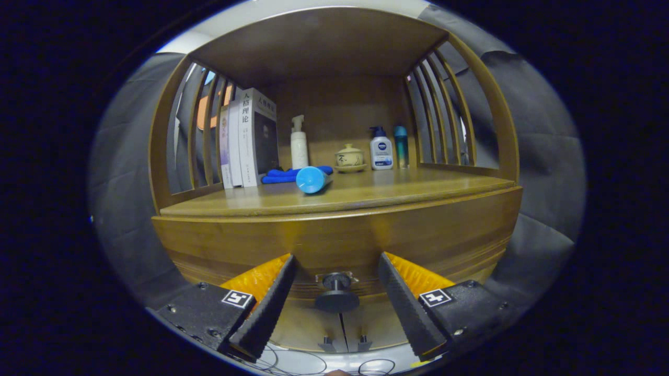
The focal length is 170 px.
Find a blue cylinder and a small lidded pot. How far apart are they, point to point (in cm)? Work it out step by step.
Blue cylinder: pixel (312, 179), depth ~ 19.1 cm
Small lidded pot: pixel (349, 157), depth ~ 48.3 cm
Difference in the image plane ~ 11.3 cm
Depth difference = 48.3 - 19.1 = 29.2 cm
Distance = sqrt(difference in the image plane**2 + depth difference**2) = sqrt(11.3**2 + 29.2**2) = 31.3 cm
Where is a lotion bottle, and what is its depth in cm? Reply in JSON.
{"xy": [381, 150], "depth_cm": 49.7}
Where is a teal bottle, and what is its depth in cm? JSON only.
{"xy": [401, 146], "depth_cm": 50.7}
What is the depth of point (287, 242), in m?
0.14
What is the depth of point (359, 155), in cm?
49.3
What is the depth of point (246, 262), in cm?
14.1
